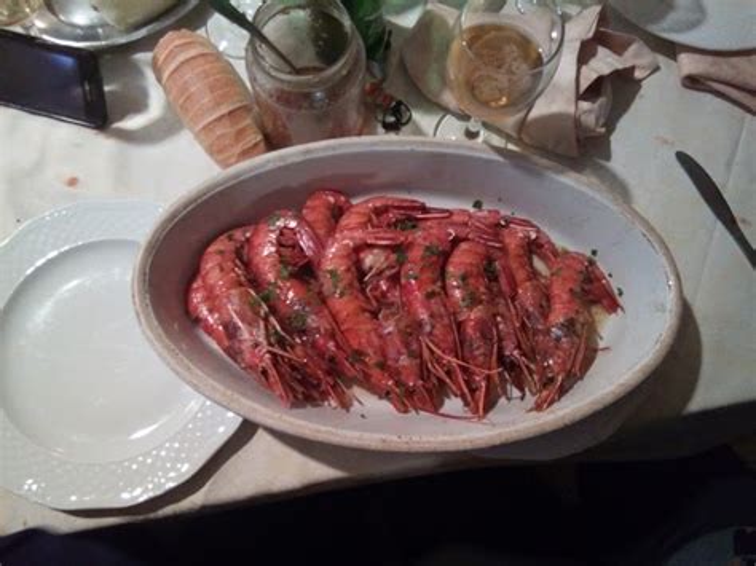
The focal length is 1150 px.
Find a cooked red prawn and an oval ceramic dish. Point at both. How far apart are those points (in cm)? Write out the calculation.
Cooked red prawn: pixel (299, 298), depth ≈ 84.7 cm
Oval ceramic dish: pixel (429, 185), depth ≈ 90.9 cm
Gap across the image ≈ 13.3 cm
Depth gap = 90.9 - 84.7 = 6.2 cm
Total distance = √(gap across the image² + depth gap²) = √(13.3² + 6.2²) = 14.7 cm
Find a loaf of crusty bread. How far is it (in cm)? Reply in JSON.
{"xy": [208, 96], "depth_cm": 90.4}
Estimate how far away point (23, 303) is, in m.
0.863
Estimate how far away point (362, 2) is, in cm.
91.8
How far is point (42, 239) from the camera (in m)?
0.878
